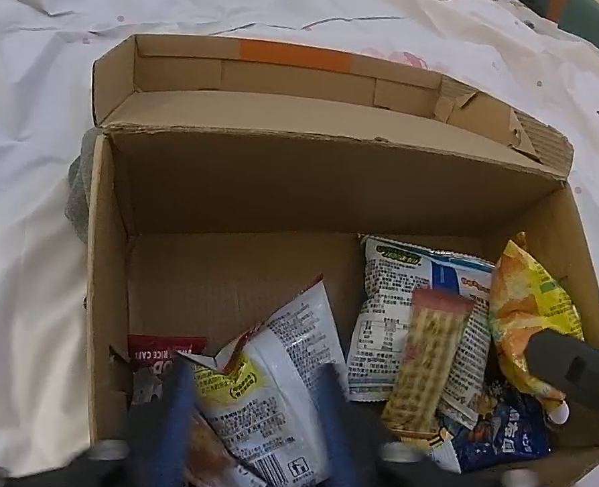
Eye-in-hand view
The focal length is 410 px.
the point at (276, 243) observed depth = 259 mm.
the point at (205, 460) observed depth = 163 mm.
the point at (571, 157) observed depth = 236 mm.
the point at (51, 304) observed depth = 228 mm.
the point at (44, 464) observed depth = 174 mm.
